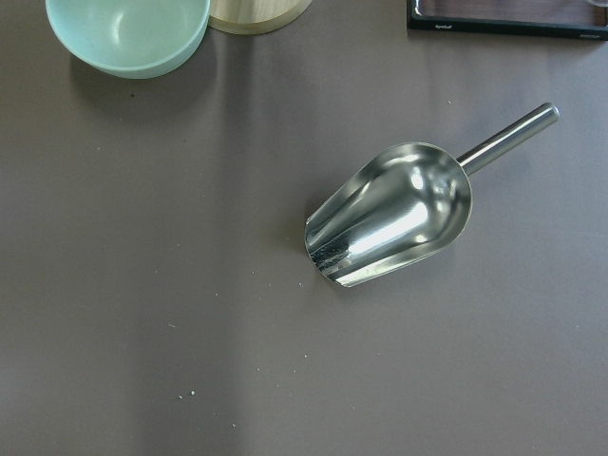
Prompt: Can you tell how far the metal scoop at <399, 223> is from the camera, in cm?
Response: 38.2 cm

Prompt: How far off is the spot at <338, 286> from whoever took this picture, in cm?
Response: 39.9 cm

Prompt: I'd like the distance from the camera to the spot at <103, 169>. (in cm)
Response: 40.1 cm

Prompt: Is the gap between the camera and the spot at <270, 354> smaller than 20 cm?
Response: No

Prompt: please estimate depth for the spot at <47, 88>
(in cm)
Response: 40.8 cm

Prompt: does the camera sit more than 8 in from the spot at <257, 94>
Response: Yes

